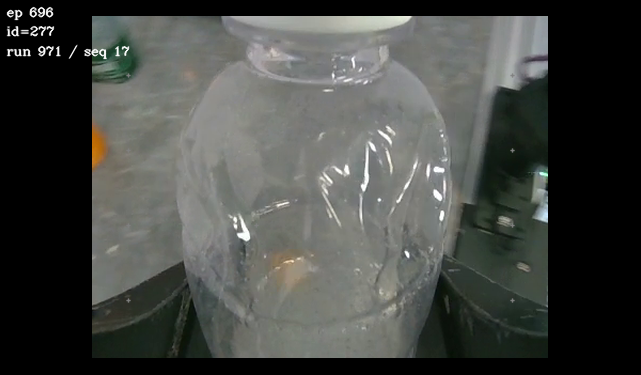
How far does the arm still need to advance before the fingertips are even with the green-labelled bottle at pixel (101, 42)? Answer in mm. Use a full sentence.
Depth-wise, along the approach, the green-labelled bottle at pixel (101, 42) lies in front of the fingers by 281 mm.

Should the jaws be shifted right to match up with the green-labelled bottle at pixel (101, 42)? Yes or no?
No

